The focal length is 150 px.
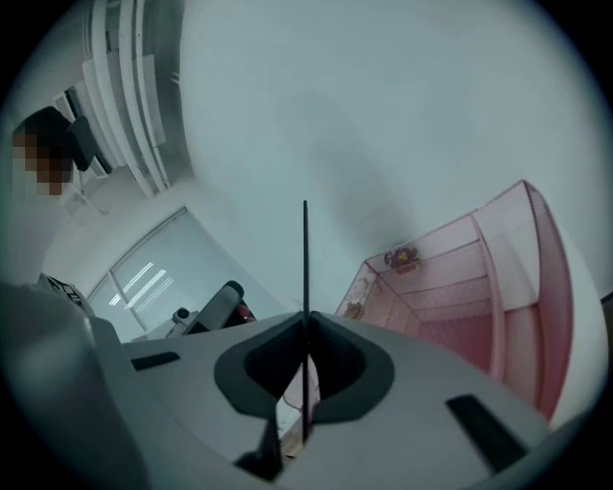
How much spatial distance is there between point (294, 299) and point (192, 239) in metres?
1.13

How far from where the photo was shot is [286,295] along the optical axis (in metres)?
1.33

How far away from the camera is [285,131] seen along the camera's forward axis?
431 mm

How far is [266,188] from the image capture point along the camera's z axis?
67.4 centimetres

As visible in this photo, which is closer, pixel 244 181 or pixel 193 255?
pixel 244 181

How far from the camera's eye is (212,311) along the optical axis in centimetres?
12.7

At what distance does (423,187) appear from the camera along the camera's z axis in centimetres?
32.3

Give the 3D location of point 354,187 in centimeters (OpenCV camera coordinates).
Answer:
(15.9, -19.2, 45.1)

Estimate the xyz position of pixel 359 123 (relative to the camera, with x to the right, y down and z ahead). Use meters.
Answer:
(0.142, -0.327, 0.309)

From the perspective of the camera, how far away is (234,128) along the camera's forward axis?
1.713ft

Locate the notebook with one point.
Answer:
(305, 260)

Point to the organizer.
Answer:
[452,289]

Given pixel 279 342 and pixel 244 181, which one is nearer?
pixel 279 342

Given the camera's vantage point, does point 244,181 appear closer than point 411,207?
No

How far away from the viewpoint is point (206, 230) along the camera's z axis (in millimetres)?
1282

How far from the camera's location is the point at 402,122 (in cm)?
25.2

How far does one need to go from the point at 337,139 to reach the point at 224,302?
477mm

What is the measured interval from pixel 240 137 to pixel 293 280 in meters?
0.94

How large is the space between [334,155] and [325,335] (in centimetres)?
48.2
